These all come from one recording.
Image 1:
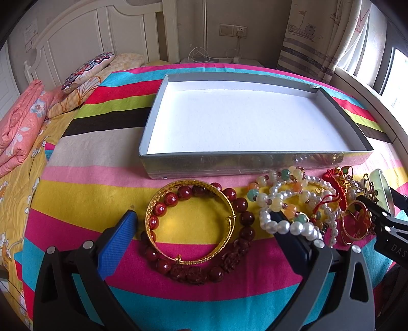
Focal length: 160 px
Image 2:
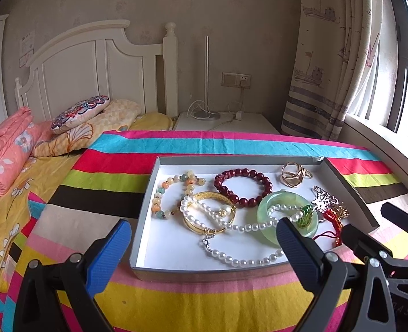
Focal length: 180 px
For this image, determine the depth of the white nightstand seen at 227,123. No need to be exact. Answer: About 88cm
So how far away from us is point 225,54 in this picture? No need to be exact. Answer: About 88cm
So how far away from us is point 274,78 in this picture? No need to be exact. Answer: About 94cm
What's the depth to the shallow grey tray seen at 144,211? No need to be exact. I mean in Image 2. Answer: About 17cm
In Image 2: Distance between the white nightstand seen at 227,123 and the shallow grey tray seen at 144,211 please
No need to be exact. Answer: About 78cm
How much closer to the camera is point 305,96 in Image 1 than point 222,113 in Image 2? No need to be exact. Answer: 78cm
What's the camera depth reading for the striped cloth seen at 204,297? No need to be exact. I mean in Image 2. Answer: About 12cm
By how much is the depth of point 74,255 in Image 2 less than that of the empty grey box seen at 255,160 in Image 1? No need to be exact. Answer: 6cm
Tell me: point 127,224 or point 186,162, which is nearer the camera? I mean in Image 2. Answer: Point 127,224
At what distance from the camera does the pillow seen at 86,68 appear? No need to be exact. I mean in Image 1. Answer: About 52cm
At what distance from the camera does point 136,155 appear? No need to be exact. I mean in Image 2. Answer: About 32cm
